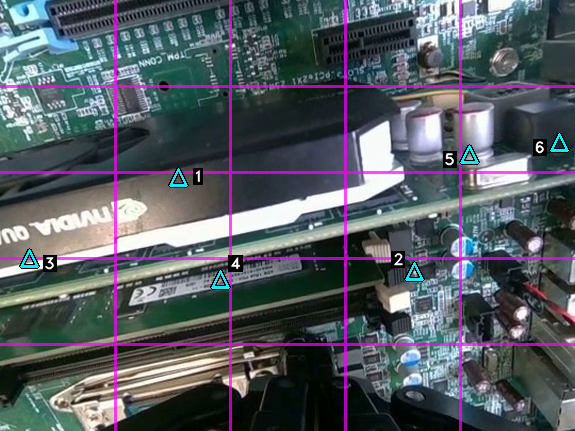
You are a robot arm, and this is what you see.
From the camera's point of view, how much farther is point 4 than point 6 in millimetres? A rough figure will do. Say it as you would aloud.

fifty-nine millimetres

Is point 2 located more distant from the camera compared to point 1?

yes

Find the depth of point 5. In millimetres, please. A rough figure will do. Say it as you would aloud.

seventy-one millimetres

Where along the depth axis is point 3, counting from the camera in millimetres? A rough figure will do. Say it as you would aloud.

fifty-nine millimetres

